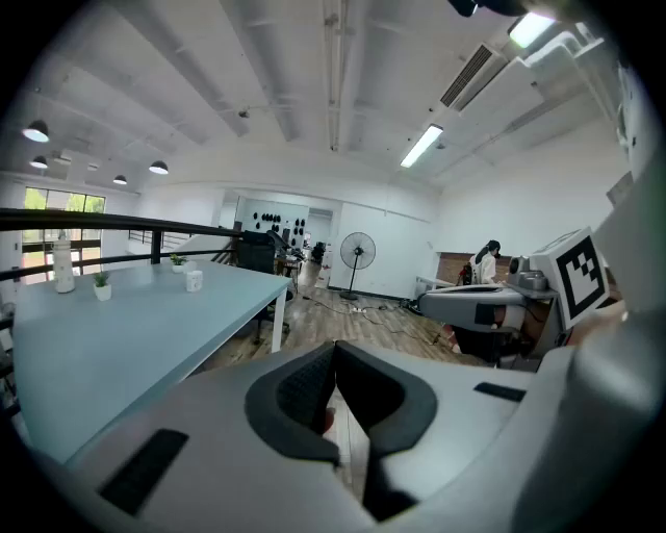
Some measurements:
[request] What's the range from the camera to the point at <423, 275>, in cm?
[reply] It's about 357.3cm away.
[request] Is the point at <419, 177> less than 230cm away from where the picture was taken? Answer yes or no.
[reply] no
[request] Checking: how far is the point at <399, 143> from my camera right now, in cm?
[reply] It's 257.0cm away.
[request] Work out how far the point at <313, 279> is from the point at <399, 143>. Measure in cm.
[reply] Straight line: 383.1cm.
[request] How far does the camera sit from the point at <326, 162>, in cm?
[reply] Roughly 333.2cm.
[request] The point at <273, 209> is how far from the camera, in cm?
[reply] 508.4cm, roughly.
